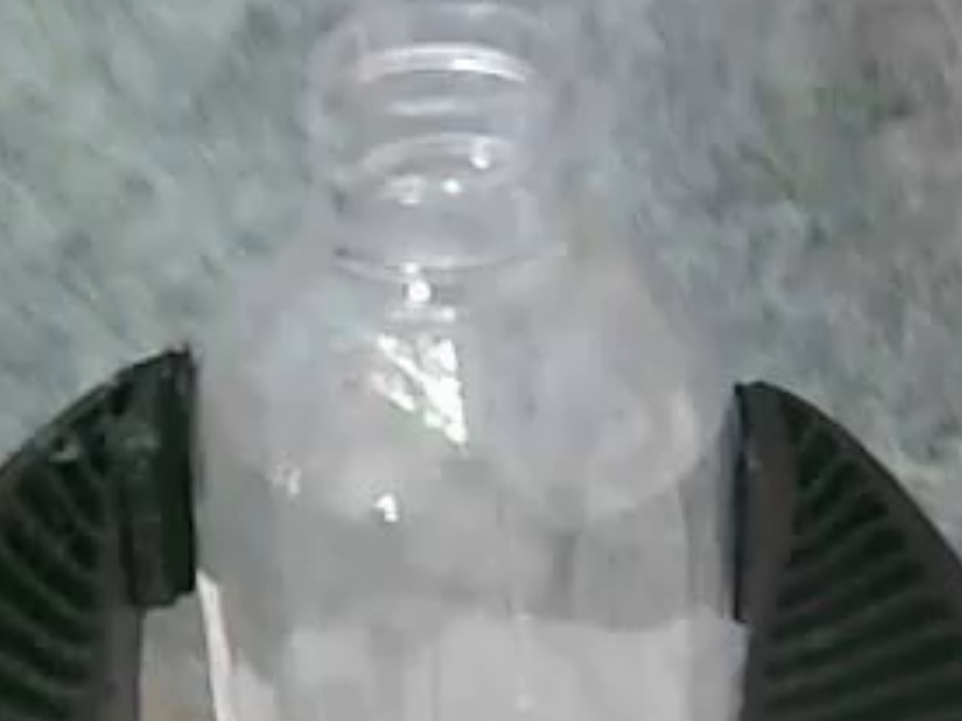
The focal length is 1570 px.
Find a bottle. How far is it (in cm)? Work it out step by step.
Position in the image: (460, 435)
Opposite edges: (201, 509), (722, 509)
Size in pixels = 722 - 201 = 521 px
True size ~ 4.3 cm
Depth = focal length * true size / size in pixels = 1570 * 4.3 / 521 = 13.0 cm
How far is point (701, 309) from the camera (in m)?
0.22
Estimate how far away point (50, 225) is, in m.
0.21
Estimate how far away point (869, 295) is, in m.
0.22
